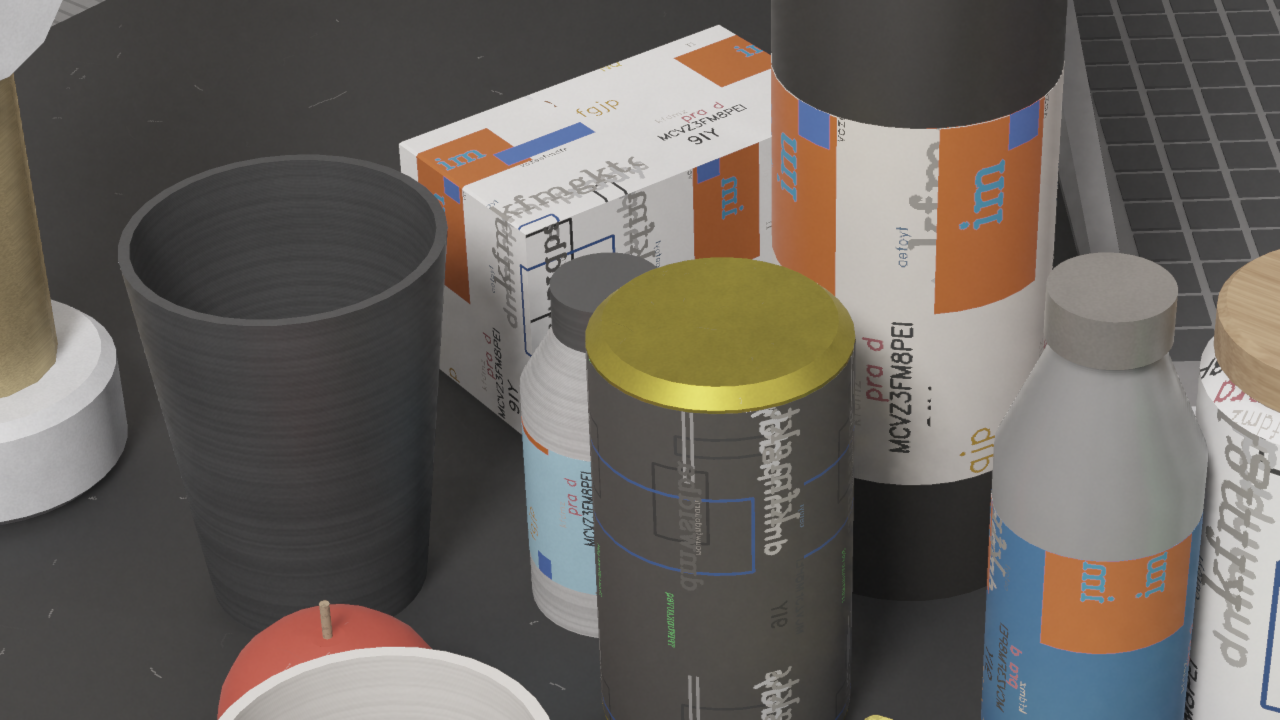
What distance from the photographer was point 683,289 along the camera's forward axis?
736 millimetres

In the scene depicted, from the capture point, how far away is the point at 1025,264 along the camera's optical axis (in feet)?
2.56

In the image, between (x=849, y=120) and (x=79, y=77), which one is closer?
(x=849, y=120)

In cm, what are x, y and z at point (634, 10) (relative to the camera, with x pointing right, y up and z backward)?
(-0.2, 13.3, -113.0)

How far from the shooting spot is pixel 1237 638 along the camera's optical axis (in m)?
0.73

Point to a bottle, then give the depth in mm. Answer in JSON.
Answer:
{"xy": [1096, 509], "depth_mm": 687}

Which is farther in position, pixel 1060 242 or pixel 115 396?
pixel 1060 242

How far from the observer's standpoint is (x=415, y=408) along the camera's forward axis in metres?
0.79

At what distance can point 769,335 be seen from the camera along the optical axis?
0.72m

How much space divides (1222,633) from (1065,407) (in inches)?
3.31

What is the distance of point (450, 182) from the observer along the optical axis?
2.878ft

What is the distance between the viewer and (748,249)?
90.9 centimetres

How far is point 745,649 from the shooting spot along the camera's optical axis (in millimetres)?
740

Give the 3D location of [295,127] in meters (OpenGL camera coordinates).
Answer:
(-0.123, 0.083, -1.061)

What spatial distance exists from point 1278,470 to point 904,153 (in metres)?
0.12

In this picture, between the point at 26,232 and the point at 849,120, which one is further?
the point at 26,232

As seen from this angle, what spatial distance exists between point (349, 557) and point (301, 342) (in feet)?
0.25

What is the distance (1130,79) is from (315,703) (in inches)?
19.12
